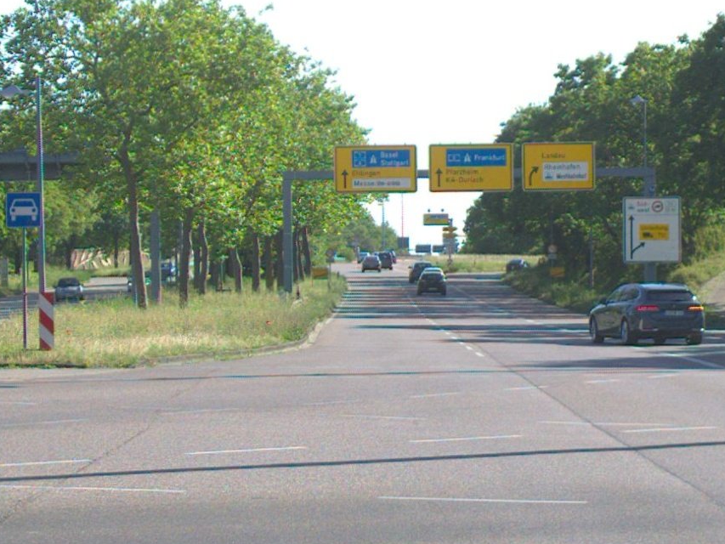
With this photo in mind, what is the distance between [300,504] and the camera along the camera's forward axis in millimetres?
19756

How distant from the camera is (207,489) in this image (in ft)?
69.3

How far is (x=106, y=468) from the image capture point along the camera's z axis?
23.4 meters

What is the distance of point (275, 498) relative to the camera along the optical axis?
20295 millimetres

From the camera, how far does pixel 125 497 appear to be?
2034 cm

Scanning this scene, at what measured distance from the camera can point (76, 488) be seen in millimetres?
21172
